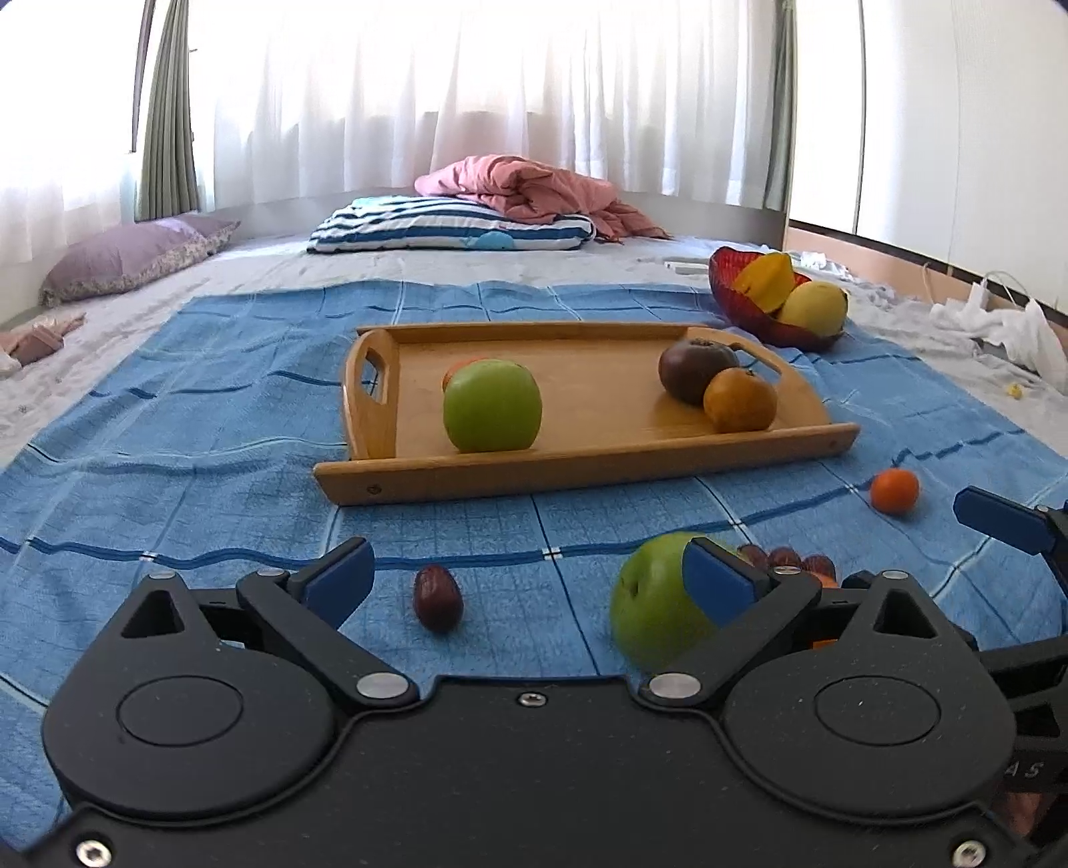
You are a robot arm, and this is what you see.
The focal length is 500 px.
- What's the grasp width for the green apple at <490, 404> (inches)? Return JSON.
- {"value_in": 2}
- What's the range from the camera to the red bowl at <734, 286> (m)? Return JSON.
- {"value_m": 0.63}
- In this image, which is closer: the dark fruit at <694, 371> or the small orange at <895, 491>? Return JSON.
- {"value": "small orange"}
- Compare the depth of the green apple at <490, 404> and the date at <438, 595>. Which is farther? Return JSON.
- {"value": "green apple"}
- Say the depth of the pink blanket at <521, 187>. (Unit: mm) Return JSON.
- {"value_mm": 1124}
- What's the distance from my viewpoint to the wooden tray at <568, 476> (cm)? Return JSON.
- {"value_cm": 28}
